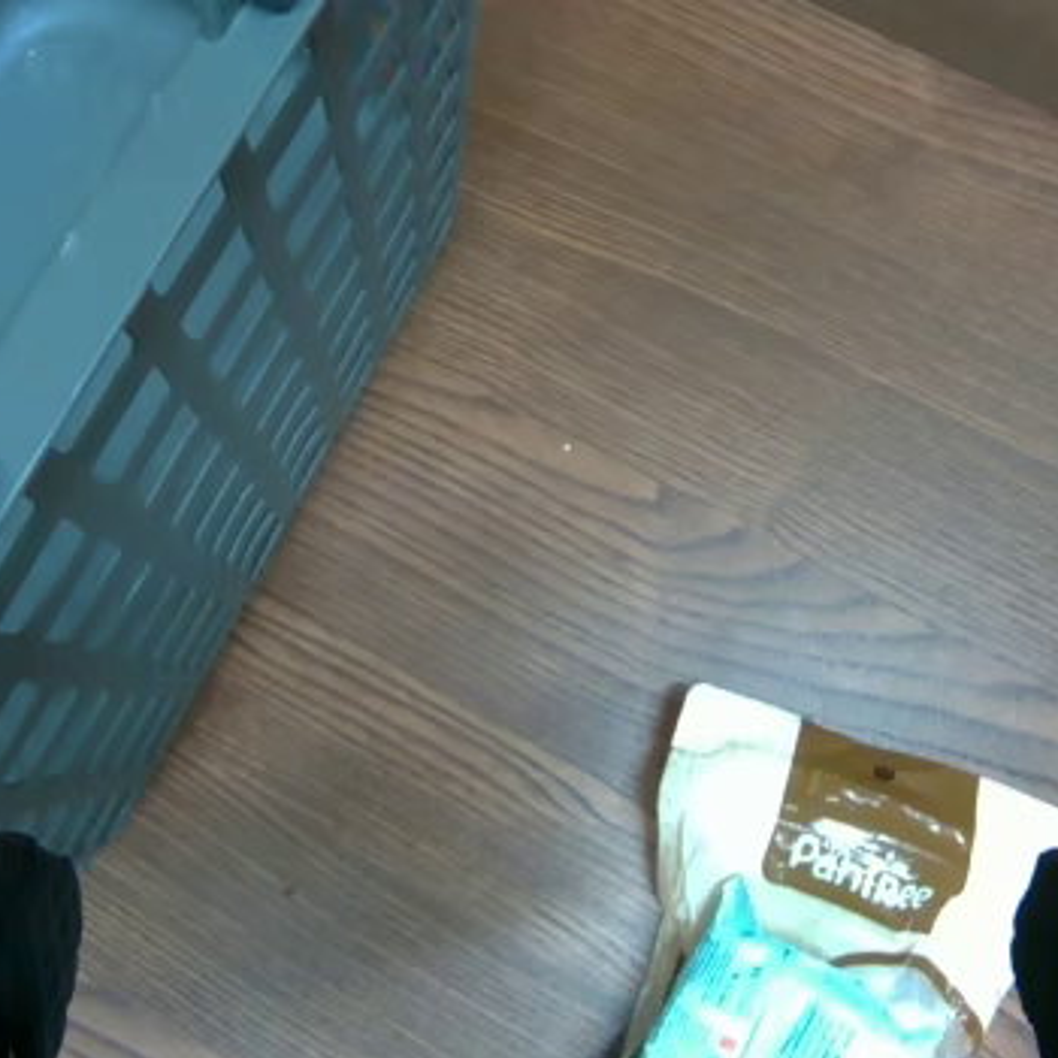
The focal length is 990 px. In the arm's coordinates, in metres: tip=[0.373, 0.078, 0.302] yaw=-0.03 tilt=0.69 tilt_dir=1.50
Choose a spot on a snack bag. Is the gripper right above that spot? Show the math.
Snack bag: at (850, 856)
Where the gripper would land: (504, 804)
Gap right in the picture ≈ 0.125 m
Gap up in the picture ≈ -0.016 m
Picture right, in the arm's axes = (cos(yaw), sin(yaw)) = (cos(-0.03), sin(-0.03)) = (1.000, -0.030)
Picture up, in the arm's axes = (-sin(yaw), cos(yaw)) = (0.030, 1.000)
Move = gap right · picture right + gap up · picture up = 0.125 · (1.000, -0.030) + (-0.016) · (0.030, 1.000) = (0.125, -0.020) m
Target = tip + move = (0.373, 0.078) + (0.125, -0.020) = (0.498, 0.058) m
Length of the move = √(0.125² + (-0.020)²) = 0.127 m
Lined up (within 0.02 m)? 0.127 ≥ 0.02, so no
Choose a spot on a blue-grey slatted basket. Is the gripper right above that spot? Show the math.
Blue-grey slatted basket: at (4, 243)
Where the gripper would land: (504, 804)
Gap right in the picture ≈ -0.221 m
Gap up in the picture ≈ 0.230 m
Picture right, in the arm's axes = (cos(yaw), sin(yaw)) = (cos(-0.03), sin(-0.03)) = (1.000, -0.030)
Picture up, in the arm's axes = (-sin(yaw), cos(yaw)) = (0.030, 1.000)
Move = gap right · picture right + gap up · picture up = -0.221 · (1.000, -0.030) + 0.230 · (0.030, 1.000) = (-0.214, 0.237) m
Target = tip + move = (0.373, 0.078) + (-0.214, 0.237) = (0.159, 0.315) m
Length of the move = √((-0.214)² + 0.237²) = 0.319 m
Lined up (within 0.02 m)? 0.319 ≥ 0.02, so no
